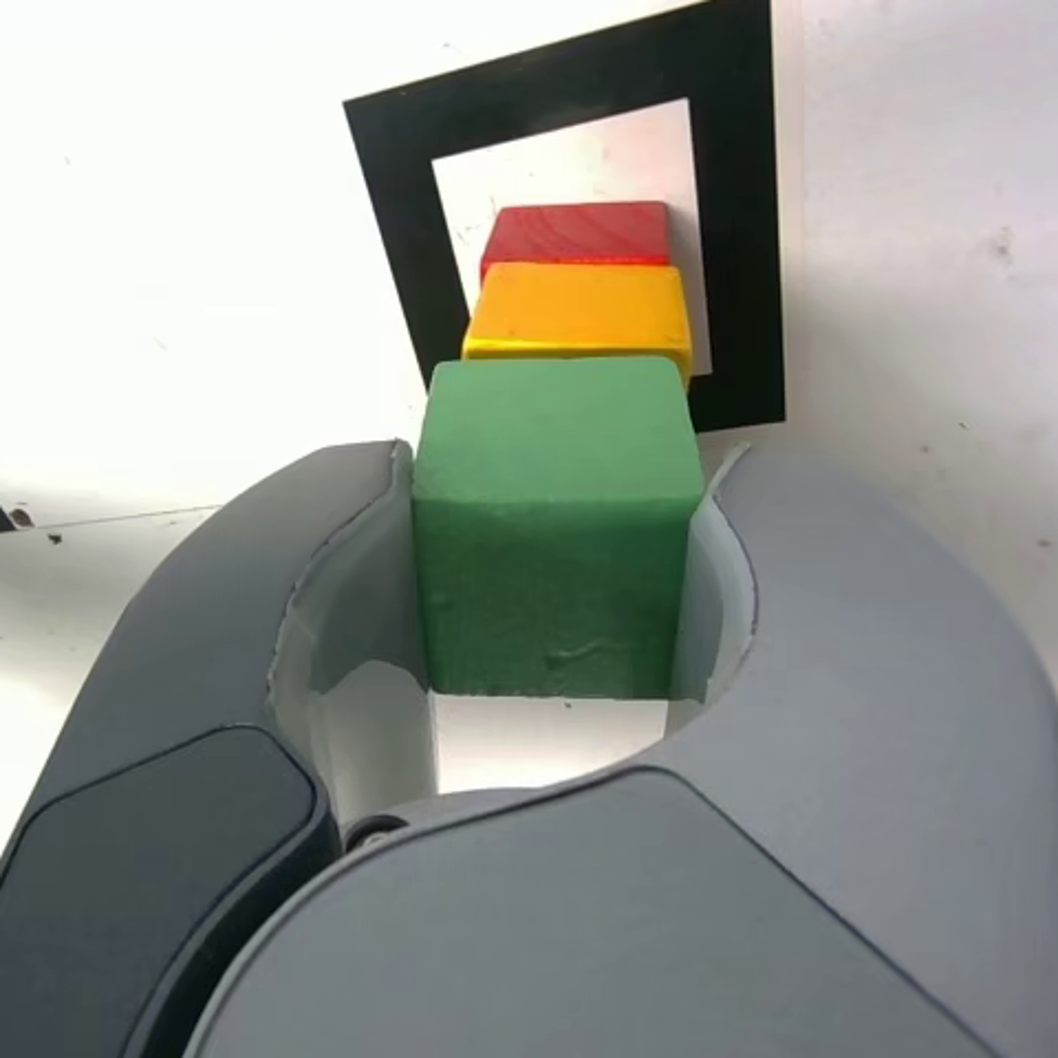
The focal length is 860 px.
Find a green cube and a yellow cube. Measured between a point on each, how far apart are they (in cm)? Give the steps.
Green cube: at (556, 479), depth ≈ 11.2 cm
Yellow cube: at (541, 309), depth ≈ 16.5 cm
Difference in the image plane ≈ 3.6 cm
Depth difference = 16.5 - 11.2 = 5.3 cm
Total distance = √(difference in the image plane² + depth difference²) = √(3.6² + 5.3²) = 6.4 cm
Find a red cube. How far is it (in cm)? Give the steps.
Position in the image: (600, 232)
Edge pixels: (487, 244), (667, 229)
Span in pixels = √((667 - 487)² + (244 - 229)²) = 181 px
Real span ≈ 4.0 cm
Distance from the camera = focal length × real span / span in pixels = 860 × 4.0 / 181 = 19.0 cm
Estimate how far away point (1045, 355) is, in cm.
21.3
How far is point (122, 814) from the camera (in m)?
0.069
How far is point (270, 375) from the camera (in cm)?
25.9
